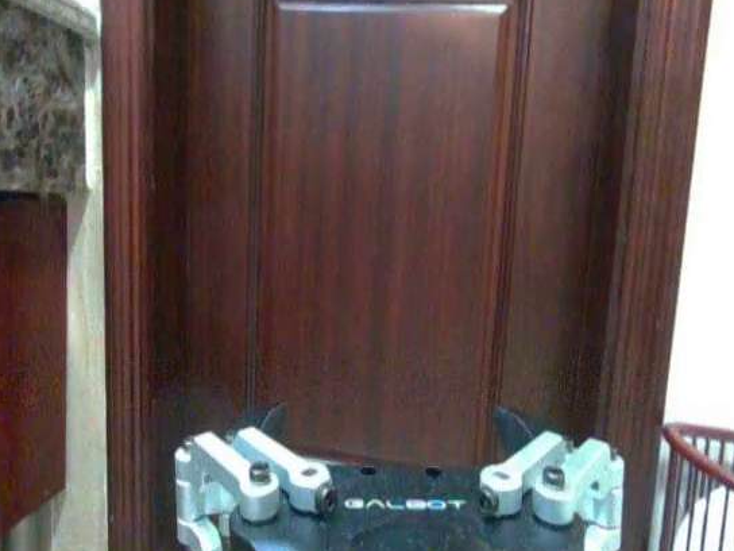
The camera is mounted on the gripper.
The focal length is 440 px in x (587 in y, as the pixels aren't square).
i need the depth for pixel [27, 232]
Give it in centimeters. 61.9 cm.
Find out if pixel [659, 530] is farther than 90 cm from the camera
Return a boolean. False
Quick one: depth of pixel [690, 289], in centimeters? 56.3 cm.
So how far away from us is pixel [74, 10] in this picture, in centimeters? 59.5 cm.
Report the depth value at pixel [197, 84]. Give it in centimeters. 74.1 cm.
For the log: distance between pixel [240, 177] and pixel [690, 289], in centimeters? 67.6 cm.
